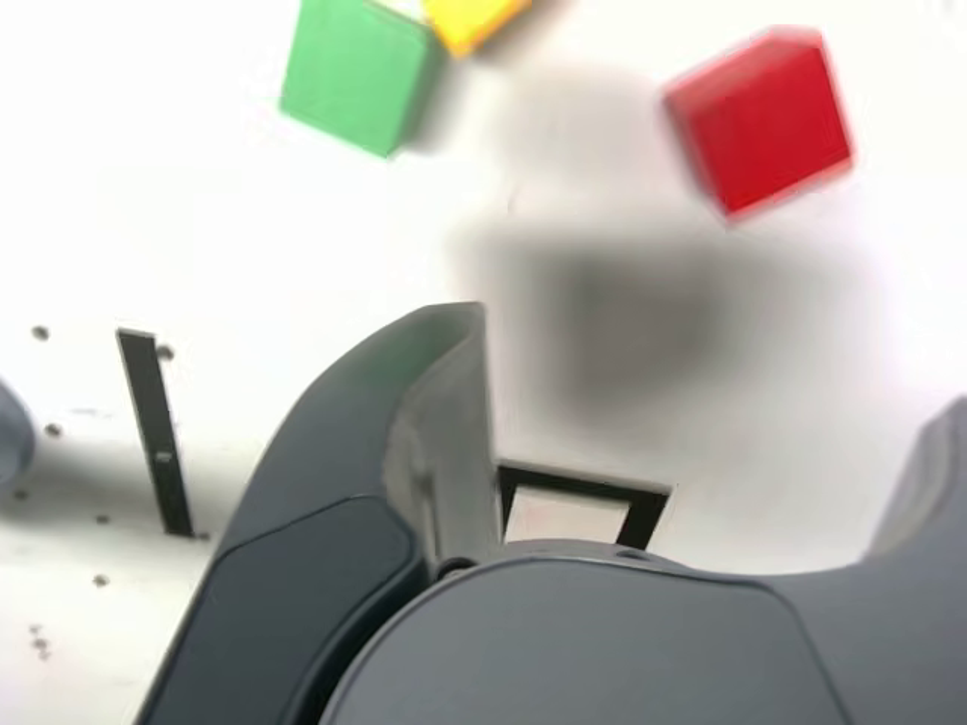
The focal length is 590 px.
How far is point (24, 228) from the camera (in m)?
0.262
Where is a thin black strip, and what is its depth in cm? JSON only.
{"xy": [156, 434], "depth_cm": 32.2}
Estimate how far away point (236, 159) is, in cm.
23.7
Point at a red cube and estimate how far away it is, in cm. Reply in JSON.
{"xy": [760, 123], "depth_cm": 17.5}
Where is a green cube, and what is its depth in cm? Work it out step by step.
Position in the image: (358, 73)
Opposite edges: (294, 42), (426, 101)
Span in pixels = sqrt((426 - 294)**2 + (101 - 42)**2) = 145 px
Physical span ~ 4.4 cm
Depth = focal length * physical span / span in pixels = 590 * 4.4 / 145 = 17.9 cm
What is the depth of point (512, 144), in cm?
22.3
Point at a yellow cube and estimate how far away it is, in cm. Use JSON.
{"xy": [473, 23], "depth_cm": 16.8}
